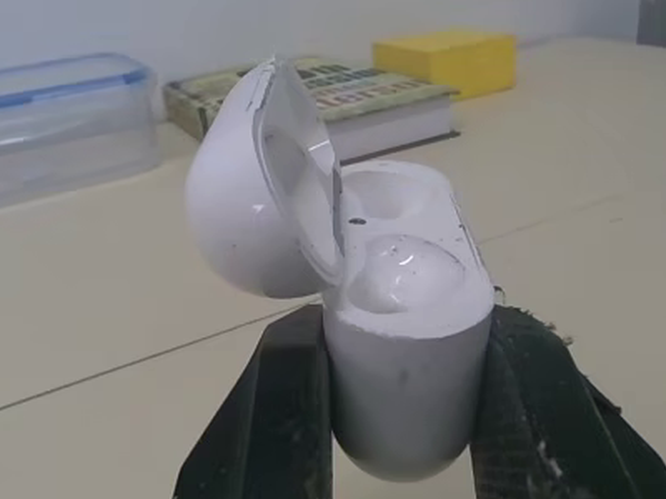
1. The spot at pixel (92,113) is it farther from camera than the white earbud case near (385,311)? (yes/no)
yes
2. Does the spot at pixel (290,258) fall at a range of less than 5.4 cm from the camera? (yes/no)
no
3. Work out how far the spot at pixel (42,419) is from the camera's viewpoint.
Its depth is about 9.1 in.
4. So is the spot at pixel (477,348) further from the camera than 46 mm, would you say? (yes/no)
yes
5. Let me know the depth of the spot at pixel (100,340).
Approximately 10.9 in.
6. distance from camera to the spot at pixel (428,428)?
Estimated at 3.1 in.
